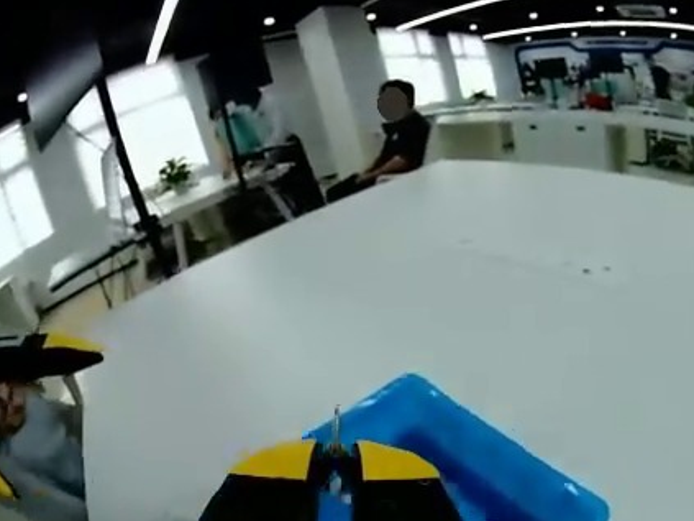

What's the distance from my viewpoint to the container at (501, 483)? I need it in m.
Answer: Roughly 0.17 m from the viewpoint.
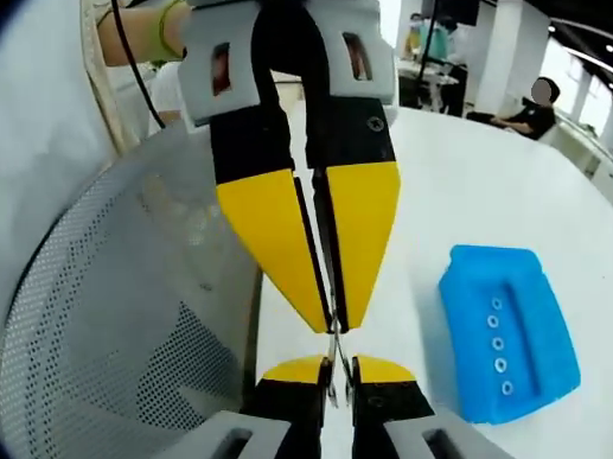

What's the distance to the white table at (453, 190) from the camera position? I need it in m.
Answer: About 0.36 m from the camera.
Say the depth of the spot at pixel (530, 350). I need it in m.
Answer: I'd say 0.16 m.
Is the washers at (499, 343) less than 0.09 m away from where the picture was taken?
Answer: No
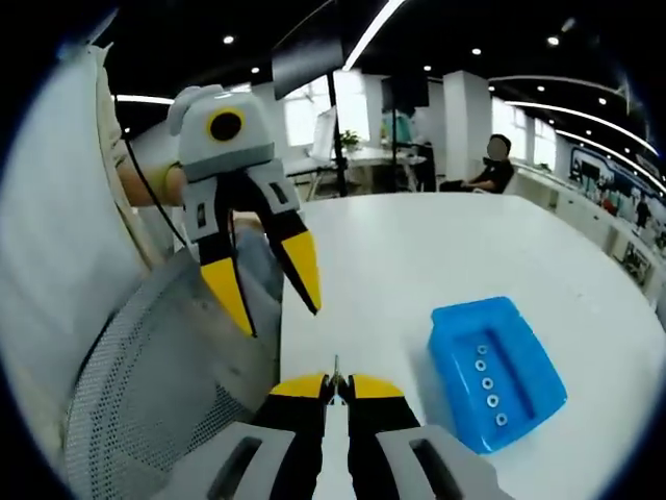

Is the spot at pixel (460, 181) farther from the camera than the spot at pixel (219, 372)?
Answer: Yes
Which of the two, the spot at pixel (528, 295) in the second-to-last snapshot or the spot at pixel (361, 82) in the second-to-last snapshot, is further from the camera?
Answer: The spot at pixel (528, 295) in the second-to-last snapshot, by depth.
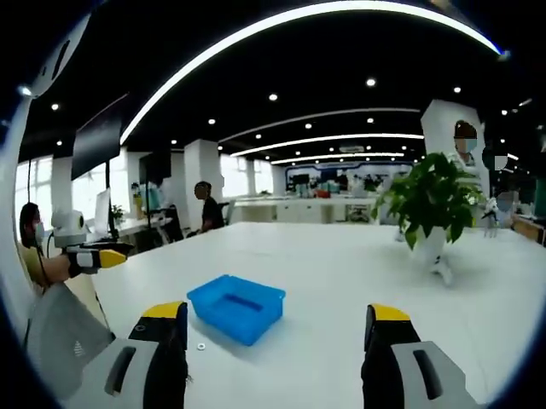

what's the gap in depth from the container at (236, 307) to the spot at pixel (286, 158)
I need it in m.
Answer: The spot at pixel (286, 158) sits 5.02 m further back.
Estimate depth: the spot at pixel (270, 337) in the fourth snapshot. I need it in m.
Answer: 0.26 m or so.
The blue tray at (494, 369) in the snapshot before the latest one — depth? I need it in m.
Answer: Maybe 0.19 m.
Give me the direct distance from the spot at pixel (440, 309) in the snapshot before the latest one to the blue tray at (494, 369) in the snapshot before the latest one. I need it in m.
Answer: roughly 0.11 m
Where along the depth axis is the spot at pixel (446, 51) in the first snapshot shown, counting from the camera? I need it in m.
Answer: It's 5.22 m away.
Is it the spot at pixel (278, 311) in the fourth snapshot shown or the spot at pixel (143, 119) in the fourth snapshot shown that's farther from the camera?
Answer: I think the spot at pixel (143, 119) in the fourth snapshot shown.
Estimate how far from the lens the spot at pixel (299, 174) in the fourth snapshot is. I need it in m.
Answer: Roughly 5.59 m from the viewpoint.
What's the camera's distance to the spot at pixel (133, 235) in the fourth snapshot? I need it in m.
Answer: Close to 2.17 m.
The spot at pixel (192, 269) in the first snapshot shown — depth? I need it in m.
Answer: That's 0.72 m.
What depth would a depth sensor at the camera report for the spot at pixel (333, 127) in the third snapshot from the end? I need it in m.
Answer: Looks like 0.07 m.
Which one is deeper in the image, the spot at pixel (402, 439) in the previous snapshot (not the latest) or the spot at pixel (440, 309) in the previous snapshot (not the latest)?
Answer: The more distant is the spot at pixel (440, 309) in the previous snapshot (not the latest).
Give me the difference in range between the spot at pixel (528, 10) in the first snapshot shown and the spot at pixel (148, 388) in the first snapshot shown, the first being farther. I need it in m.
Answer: The spot at pixel (528, 10) in the first snapshot shown is farther by 3.65 m.
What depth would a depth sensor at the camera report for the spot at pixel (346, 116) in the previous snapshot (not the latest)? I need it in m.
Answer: Approximately 3.44 m.
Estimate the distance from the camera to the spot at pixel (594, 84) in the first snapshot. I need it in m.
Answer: I'd say 3.54 m.
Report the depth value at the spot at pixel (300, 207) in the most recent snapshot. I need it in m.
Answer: About 2.85 m.
